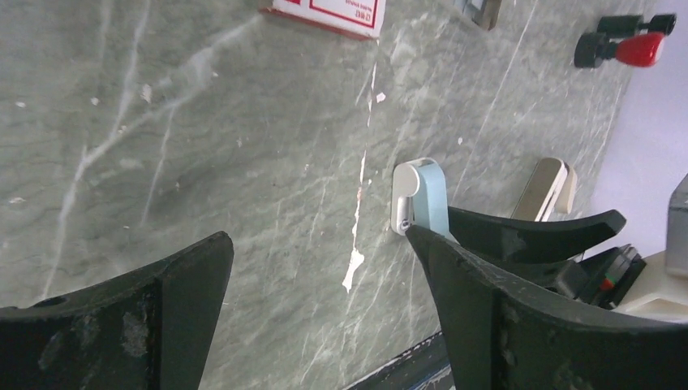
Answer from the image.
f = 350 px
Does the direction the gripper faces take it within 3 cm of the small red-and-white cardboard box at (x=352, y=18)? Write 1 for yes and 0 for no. 0
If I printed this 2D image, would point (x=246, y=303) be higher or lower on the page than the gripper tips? lower
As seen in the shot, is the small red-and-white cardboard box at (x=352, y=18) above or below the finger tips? above
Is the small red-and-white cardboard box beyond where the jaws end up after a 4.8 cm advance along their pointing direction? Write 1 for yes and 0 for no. 1
